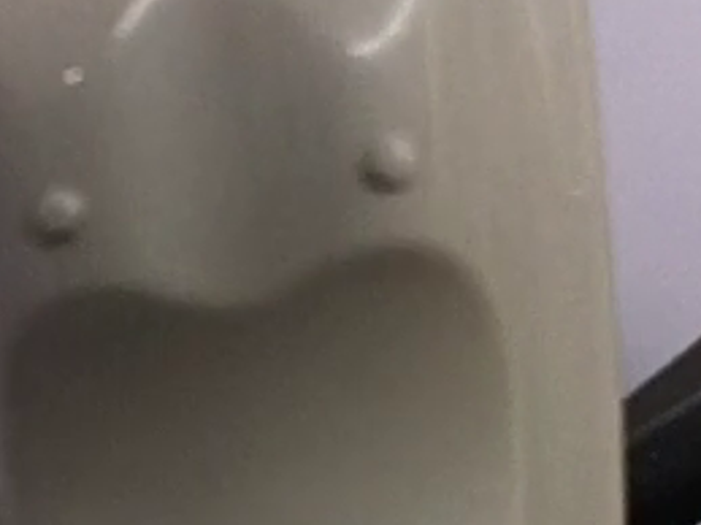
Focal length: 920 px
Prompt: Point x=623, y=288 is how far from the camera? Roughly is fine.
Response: Roughly 67 cm

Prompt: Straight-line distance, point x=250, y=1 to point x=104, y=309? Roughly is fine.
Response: Roughly 2 cm

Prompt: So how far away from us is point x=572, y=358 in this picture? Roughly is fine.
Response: Roughly 6 cm

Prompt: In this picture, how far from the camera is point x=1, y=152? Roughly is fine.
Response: Roughly 5 cm

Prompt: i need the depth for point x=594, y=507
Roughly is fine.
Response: Roughly 6 cm

